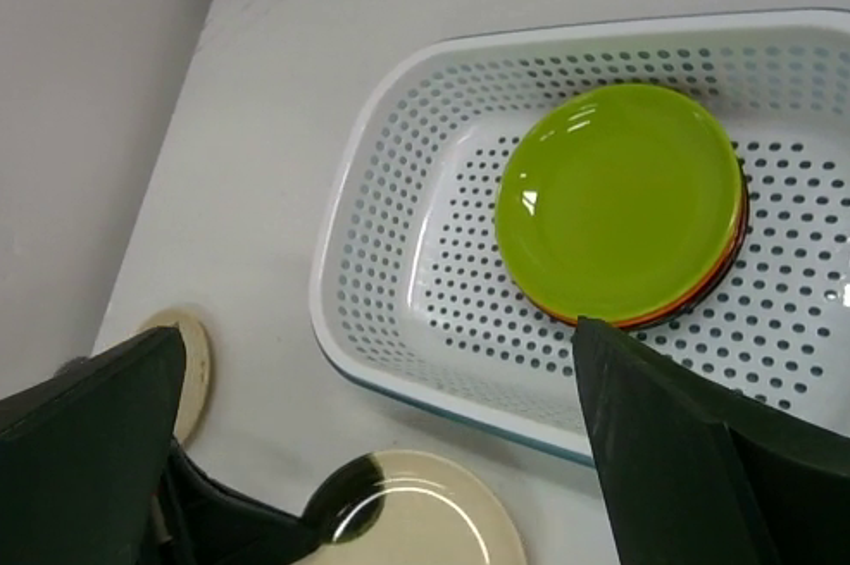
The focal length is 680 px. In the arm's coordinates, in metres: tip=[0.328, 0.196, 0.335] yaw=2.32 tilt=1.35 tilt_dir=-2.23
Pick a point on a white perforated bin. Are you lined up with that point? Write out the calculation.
White perforated bin: pixel (821, 326)
Where the gripper would land if lowered straight down: (715, 465)
Gap right in the picture ≈ 0.068 m
Gap up in the picture ≈ 0.065 m
Picture right, in the arm's axes = (cos(yaw), sin(yaw)) = (cos(2.32), sin(2.32)) = (-0.681, 0.732)
Picture up, in the arm's axes = (-sin(yaw), cos(yaw)) = (-0.732, -0.681)
Move = gap right * picture right + gap up * picture up = 0.068 * (-0.681, 0.732) + 0.065 * (-0.732, -0.681) = (-0.094, 0.006) m
Target = tip + move = (0.328, 0.196) + (-0.094, 0.006) = (0.234, 0.202) m
Length of the move = sqrt((-0.094)^2 + 0.006^2) = 0.094 m
Lined up (within 0.02 m)? 0.094 >= 0.02, so no
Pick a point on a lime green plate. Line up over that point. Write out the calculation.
Lime green plate: pixel (623, 188)
Where the gripper would land if lowered straight down: (715, 465)
Gap right in the picture ≈ -0.015 m
Gap up in the picture ≈ 0.161 m
Picture right, in the arm's axes = (cos(yaw), sin(yaw)) = (cos(2.32), sin(2.32)) = (-0.681, 0.732)
Picture up, in the arm's axes = (-sin(yaw), cos(yaw)) = (-0.732, -0.681)
Move = gap right * picture right + gap up * picture up = -0.015 * (-0.681, 0.732) + 0.161 * (-0.732, -0.681) = (-0.108, -0.121) m
Target = tip + move = (0.328, 0.196) + (-0.108, -0.121) = (0.220, 0.075) m
Length of the move = sqrt((-0.108)^2 + (-0.121)^2) = 0.162 m
Lined up already (within 0.02 m)? 0.162 >= 0.02, so no
